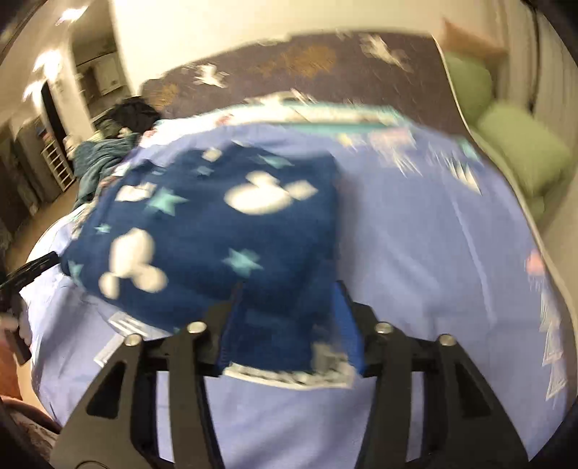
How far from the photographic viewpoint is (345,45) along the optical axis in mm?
783

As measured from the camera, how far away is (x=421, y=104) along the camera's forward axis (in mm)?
712

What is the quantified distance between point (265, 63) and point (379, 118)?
2.212 ft

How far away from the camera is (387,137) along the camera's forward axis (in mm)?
419

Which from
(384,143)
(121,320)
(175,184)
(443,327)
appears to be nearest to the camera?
(443,327)

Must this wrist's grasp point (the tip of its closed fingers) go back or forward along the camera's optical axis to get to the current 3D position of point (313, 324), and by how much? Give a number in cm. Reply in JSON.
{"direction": "forward", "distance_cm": 3.4}

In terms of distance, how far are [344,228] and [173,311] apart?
0.197 meters

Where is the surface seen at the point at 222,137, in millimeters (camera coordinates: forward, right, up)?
(703, -237, 323)

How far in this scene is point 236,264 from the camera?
0.179 metres

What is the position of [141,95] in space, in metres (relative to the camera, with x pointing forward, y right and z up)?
(1.100, -1.065, 0.957)

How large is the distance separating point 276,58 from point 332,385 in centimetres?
124.2

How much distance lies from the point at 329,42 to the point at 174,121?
89.1 cm

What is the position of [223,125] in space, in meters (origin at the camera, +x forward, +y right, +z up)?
(0.758, -0.258, 0.400)

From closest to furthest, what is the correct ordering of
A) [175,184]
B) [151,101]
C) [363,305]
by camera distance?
[363,305]
[175,184]
[151,101]

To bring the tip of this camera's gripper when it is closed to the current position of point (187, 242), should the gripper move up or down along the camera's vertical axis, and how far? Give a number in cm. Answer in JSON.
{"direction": "up", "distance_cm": 2.5}

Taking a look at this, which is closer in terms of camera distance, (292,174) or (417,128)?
(292,174)

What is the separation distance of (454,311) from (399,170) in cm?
25.2

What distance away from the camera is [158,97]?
1.075 m

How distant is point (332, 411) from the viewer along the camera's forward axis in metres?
0.120

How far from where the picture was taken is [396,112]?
0.691 meters

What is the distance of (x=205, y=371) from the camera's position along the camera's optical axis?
0.200 feet

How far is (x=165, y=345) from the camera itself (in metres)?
0.066

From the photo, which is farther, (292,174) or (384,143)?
(384,143)

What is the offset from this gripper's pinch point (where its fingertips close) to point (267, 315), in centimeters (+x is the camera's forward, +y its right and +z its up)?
(3.3, -1.9, -3.0)

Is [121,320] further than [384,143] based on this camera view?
No

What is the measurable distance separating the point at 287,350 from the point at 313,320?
31mm

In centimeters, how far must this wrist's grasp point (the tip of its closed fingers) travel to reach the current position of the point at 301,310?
4.4
